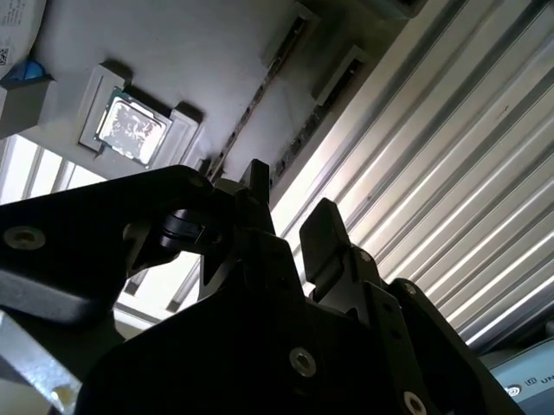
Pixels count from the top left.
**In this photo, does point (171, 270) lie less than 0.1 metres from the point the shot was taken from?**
No

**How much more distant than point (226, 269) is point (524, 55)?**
~0.107 metres

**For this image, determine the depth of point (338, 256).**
~0.120 metres

